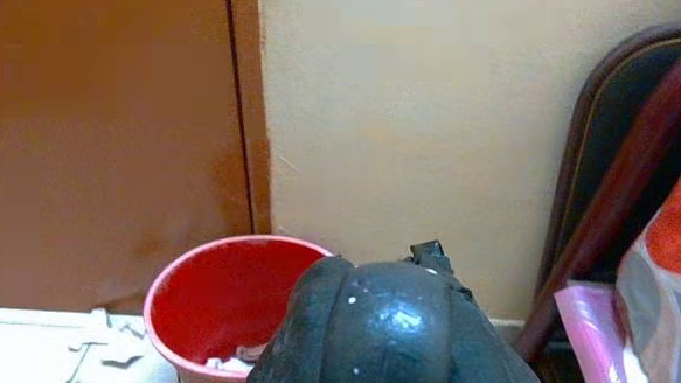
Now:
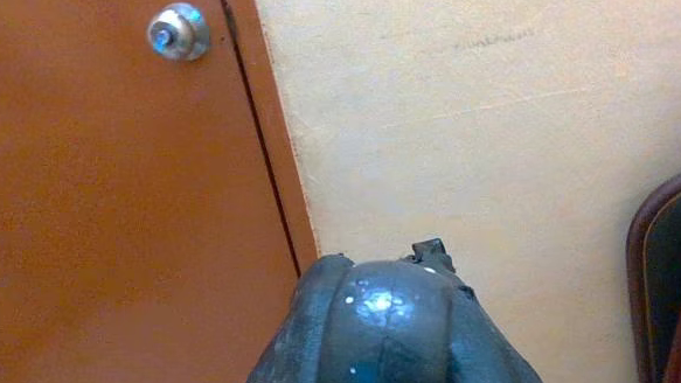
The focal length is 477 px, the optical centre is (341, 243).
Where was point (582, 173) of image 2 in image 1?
[557, 11]
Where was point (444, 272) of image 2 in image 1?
on the gripper
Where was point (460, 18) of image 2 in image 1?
out of view
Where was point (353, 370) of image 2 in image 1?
moved
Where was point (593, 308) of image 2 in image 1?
[525, 169]
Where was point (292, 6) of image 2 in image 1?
out of view
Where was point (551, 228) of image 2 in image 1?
[510, 70]
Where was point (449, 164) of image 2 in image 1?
out of view
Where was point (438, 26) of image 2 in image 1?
out of view
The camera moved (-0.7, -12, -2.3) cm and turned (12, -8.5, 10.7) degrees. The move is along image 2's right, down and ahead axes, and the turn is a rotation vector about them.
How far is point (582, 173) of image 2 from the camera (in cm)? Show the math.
Same point in image 1: (557, 11)
Lens distortion: small
With the camera's turn undone = (557, 11) rotated by (-12, 8.5, -10.7) degrees = (587, 72)
Parallax in y = 72 − 173 = -101 px
Pixels from centre = 72 − 243 = -171 px
Depth = (focal length × move down − pixels from centre × move ahead) / parallax = (477 × (-12) − (-171) × (-2.3)) / (-101) = (-5724 − 393.3) / (-101) = -6117.3 / (-101) = 60.6 cm
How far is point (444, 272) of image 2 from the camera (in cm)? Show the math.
Same point in image 1: it moves with the camera, so can't triangulate
Depth by eye ≈ 8.3 cm
